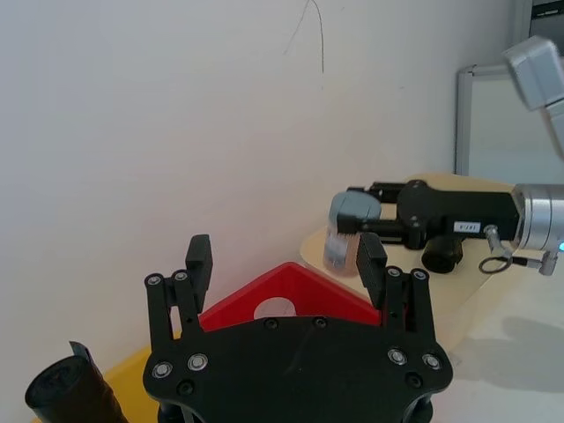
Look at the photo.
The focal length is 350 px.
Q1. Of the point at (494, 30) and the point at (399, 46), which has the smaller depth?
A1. the point at (399, 46)

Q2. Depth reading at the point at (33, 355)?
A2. approximately 417 millimeters

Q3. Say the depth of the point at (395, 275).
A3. approximately 146 millimeters

